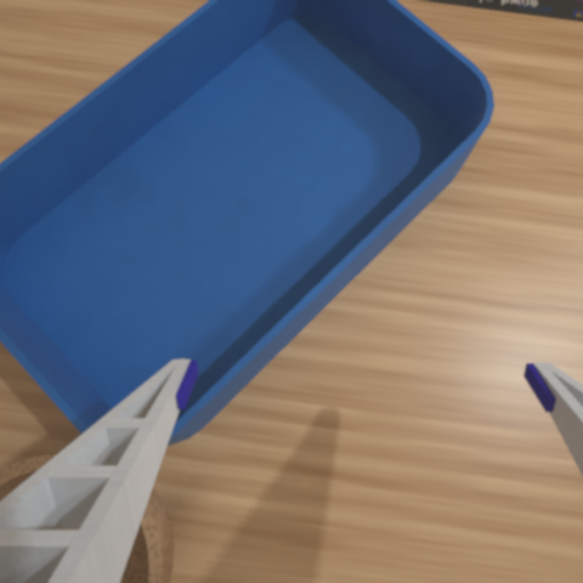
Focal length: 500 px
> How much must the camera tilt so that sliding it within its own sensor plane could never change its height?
14°.
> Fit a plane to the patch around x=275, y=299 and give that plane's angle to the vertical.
90°.
